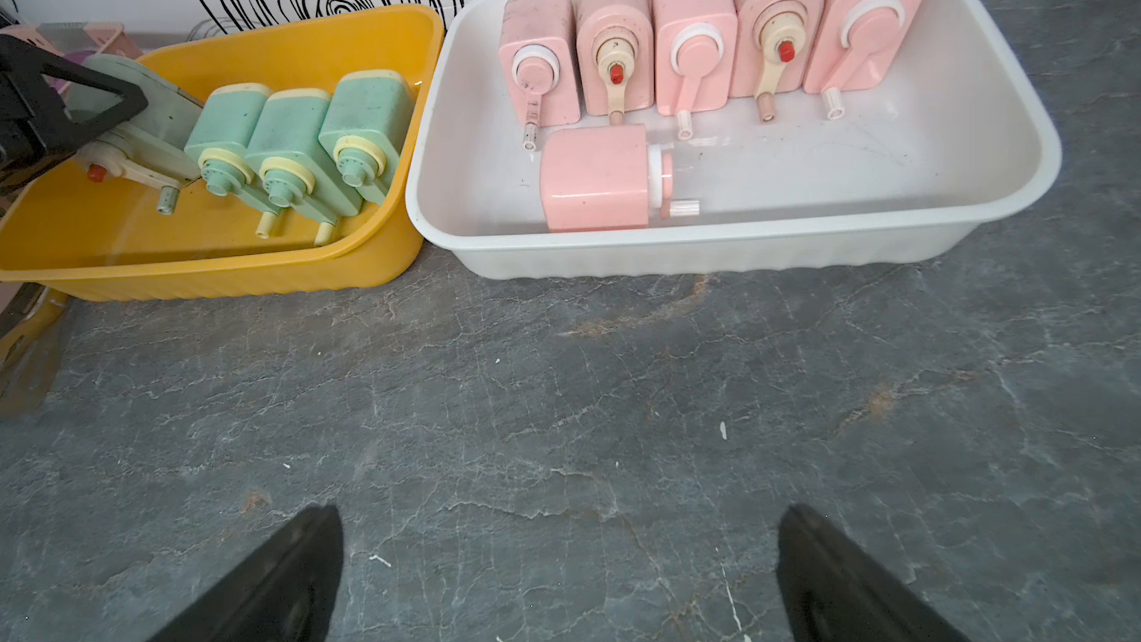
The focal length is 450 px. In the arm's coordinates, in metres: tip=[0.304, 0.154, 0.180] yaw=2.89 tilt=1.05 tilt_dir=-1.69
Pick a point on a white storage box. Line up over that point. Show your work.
White storage box: at (866, 188)
Going straight down, the gripper lands at: (631, 560)
Error right in the picture ≈ 0.173 m
Error up in the picture ≈ 0.202 m
Picture right, in the arm's axes = (cos(yaw), sin(yaw)) = (cos(2.89), sin(2.89)) = (-0.969, 0.249)
Picture up, in the arm's axes = (-sin(yaw), cos(yaw)) = (-0.249, -0.969)
Move = error right · picture right + error up · picture up = 0.173 · (-0.969, 0.249) + 0.202 · (-0.249, -0.969) = (-0.218, -0.153) m
Goal = tip + move = (0.304, 0.154) + (-0.218, -0.153) = (0.086, 0.001) m
Length of the move = √((-0.218)² + (-0.153)²) = 0.266 m
Already lined up (within 0.02 m)? 0.266 ≥ 0.02, so no
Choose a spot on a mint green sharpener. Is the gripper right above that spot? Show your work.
Mint green sharpener: at (370, 112)
Going straight down, the gripper lands at: (631, 560)
Error right in the picture ≈ -0.158 m
Error up in the picture ≈ 0.252 m
Picture right, in the arm's axes = (cos(yaw), sin(yaw)) = (cos(2.89), sin(2.89)) = (-0.969, 0.249)
Picture up, in the arm's axes = (-sin(yaw), cos(yaw)) = (-0.249, -0.969)
Move = error right · picture right + error up · picture up = -0.158 · (-0.969, 0.249) + 0.252 · (-0.249, -0.969) = (0.090, -0.284) m
Goal = tip + move = (0.304, 0.154) + (0.090, -0.284) = (0.394, -0.130) m
Length of the move = √(0.090² + (-0.284)²) = 0.298 m
Lined up (within 0.02 m)? 0.298 ≥ 0.02, so no
